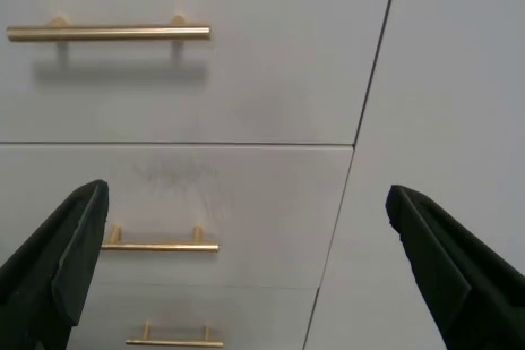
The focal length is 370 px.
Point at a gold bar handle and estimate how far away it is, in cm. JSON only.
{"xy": [58, 32], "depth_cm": 23.9}
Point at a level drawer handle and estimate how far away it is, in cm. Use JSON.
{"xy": [113, 244], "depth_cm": 40.9}
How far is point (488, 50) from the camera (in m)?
0.266
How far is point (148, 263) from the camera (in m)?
0.456
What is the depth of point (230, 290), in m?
0.496
